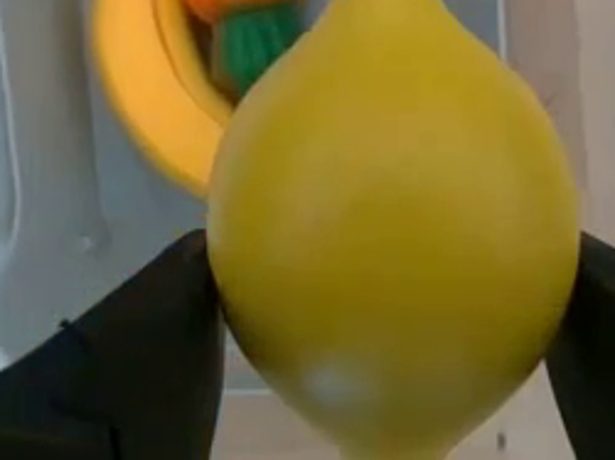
From the camera's perspective, is 'to the right of the round yellow fruit near (x=389, y=193)' a wrong description of where the curved banana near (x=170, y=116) is?
A: no B: yes
B

If a robot sorting these two by position mixed up its rule and ordered them right-to-left instead of left-to-right, which comes first, the round yellow fruit near (x=389, y=193) or the curved banana?
A: the round yellow fruit B: the curved banana
A

Dragging both straight at the camera, does the curved banana reach it after the round yellow fruit near (x=389, y=193)?
A: yes B: no
A

Pulled directly away from the camera, would the round yellow fruit near (x=389, y=193) lead the way ahead of the curved banana?
A: yes B: no
B

